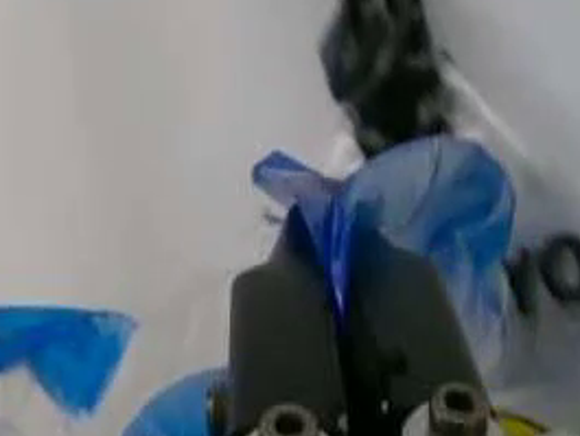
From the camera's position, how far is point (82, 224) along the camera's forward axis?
2.127 feet

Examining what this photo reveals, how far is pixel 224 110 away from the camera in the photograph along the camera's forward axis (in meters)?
0.548

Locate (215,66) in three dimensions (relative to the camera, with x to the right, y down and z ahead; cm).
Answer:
(-5.8, -8.7, 54.4)

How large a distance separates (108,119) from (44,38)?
8.3 centimetres

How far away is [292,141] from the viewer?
1.729ft

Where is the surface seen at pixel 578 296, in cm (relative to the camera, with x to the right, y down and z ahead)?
(16.4, 3.3, 41.1)

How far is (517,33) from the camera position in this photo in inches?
17.27

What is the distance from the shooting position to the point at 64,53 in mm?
611

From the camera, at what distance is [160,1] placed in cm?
55.4

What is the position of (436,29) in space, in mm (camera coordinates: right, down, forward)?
(93, -90, 460)

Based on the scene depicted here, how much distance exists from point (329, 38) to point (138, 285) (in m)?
0.267

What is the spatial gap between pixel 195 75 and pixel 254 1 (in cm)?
7.1

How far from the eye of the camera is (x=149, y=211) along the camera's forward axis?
0.607 m

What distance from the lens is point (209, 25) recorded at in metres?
0.538

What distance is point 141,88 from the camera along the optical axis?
0.582m

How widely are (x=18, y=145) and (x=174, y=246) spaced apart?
186 mm

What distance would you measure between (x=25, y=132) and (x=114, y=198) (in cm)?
11.1

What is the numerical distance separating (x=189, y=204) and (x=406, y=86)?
217 millimetres
